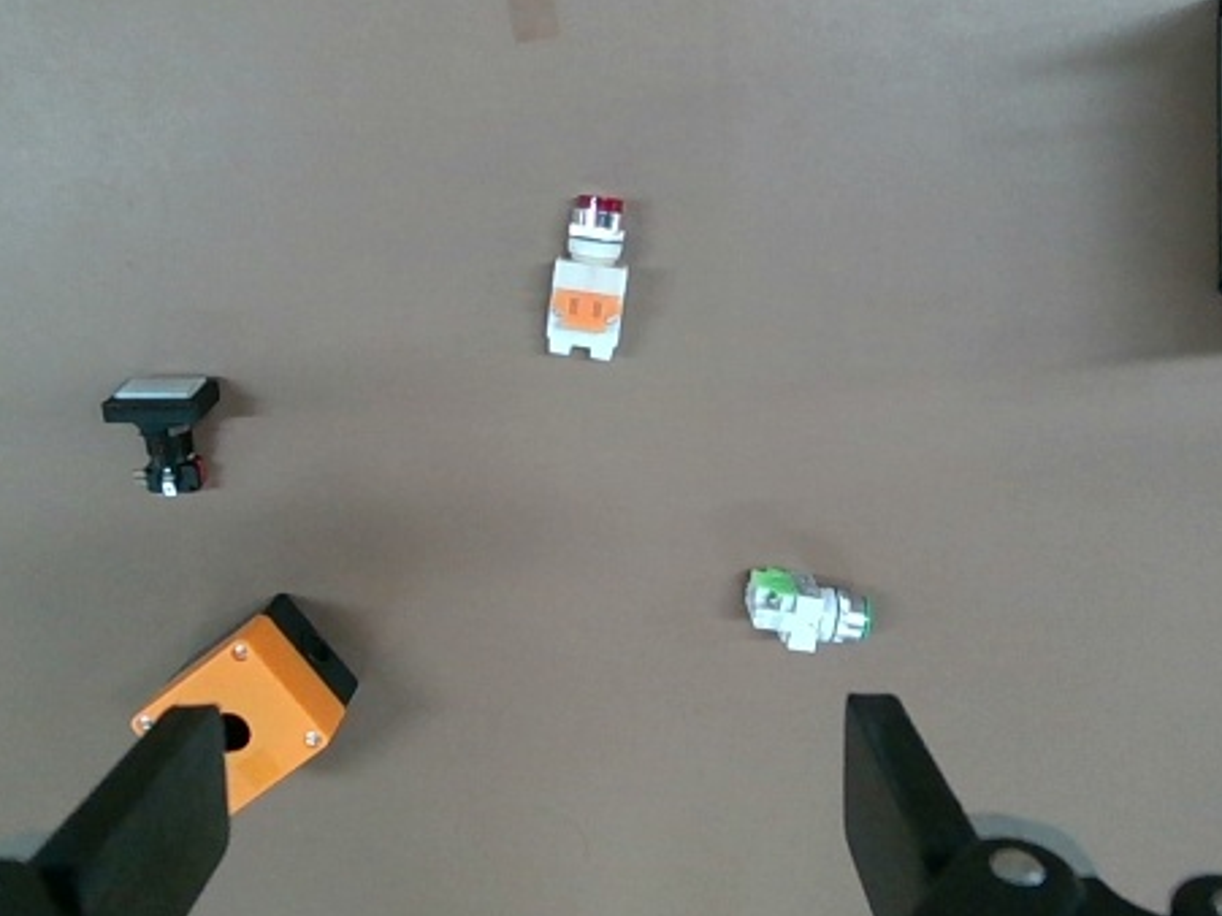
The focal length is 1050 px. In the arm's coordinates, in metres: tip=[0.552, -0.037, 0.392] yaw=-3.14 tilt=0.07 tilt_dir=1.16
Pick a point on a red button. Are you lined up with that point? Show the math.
Red button: pixel (592, 280)
Going straight down, the gripper lands at: (608, 335)
Gap right in the picture ≈ -0.008 m
Gap up in the picture ≈ 0.028 m
Picture right, in the arm's axes = (cos(yaw), sin(yaw)) = (cos(-3.14), sin(-3.14)) = (-1.000, -0.002)
Picture up, in the arm's axes = (-sin(yaw), cos(yaw)) = (0.002, -1.000)
Move = gap right × picture right + gap up × picture up = -0.008 × (-1.000, -0.002) + 0.028 × (0.002, -1.000) = (0.008, -0.028) m
New position = tip + move = (0.552, -0.037) + (0.008, -0.028) = (0.560, -0.065) m
Length of the move = √(0.008² + (-0.028)²) = 0.029 m
Lined up (within 0.02 m)? 0.029 ≥ 0.02, so no
